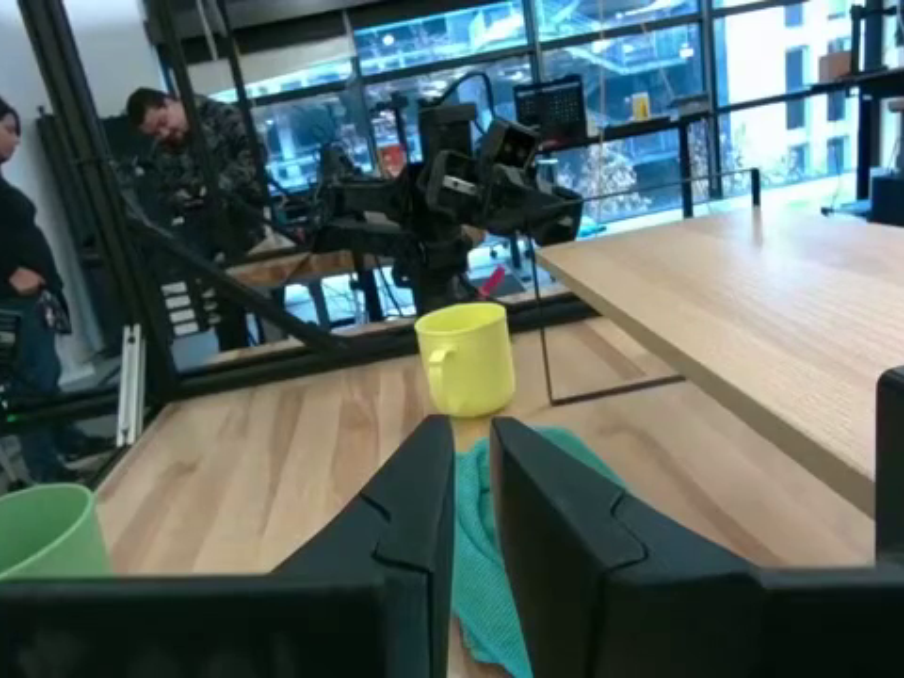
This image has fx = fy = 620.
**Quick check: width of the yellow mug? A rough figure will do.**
Around 0.08 m across.

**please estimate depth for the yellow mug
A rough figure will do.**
Looks like 0.54 m.

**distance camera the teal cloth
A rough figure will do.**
I'd say 0.31 m.

